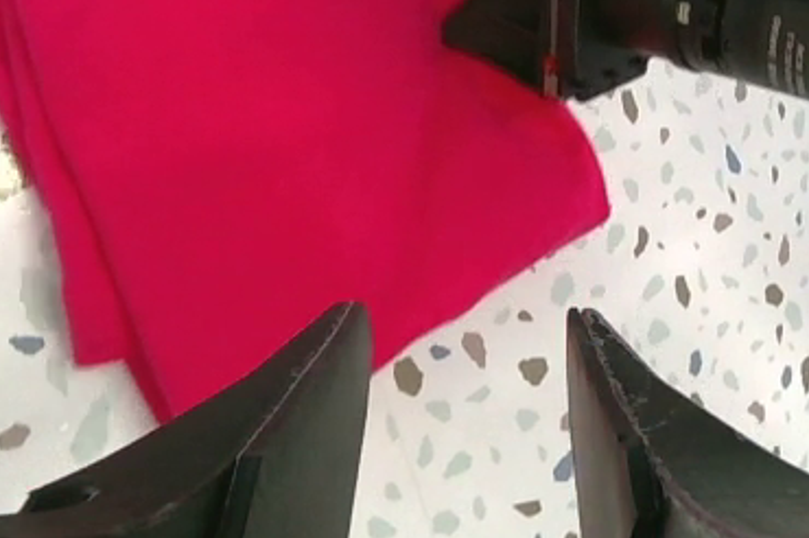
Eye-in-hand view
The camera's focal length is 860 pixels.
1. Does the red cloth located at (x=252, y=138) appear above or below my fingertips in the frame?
In the frame, the red cloth located at (x=252, y=138) is above the fingertips.
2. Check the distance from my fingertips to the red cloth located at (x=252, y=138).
From the fingertips, the distance to the red cloth located at (x=252, y=138) comes to 9 in.
